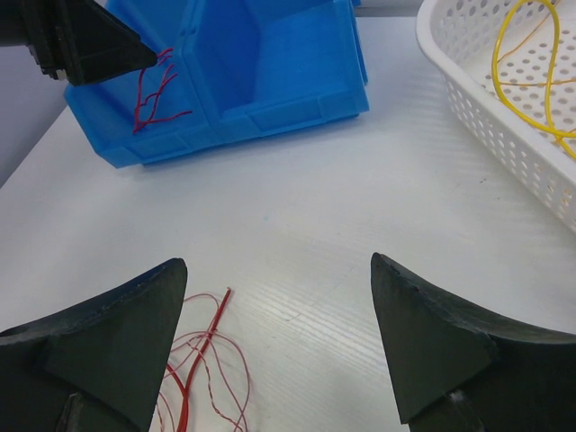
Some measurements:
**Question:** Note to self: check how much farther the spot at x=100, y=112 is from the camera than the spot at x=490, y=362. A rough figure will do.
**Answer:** approx. 0.34 m

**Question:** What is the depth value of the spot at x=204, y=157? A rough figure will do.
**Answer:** approx. 0.41 m

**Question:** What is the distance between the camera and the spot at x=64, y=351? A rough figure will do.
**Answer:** approx. 0.07 m

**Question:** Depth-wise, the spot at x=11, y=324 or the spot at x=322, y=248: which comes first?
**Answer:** the spot at x=322, y=248

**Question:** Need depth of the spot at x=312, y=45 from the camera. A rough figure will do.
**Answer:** approx. 0.43 m

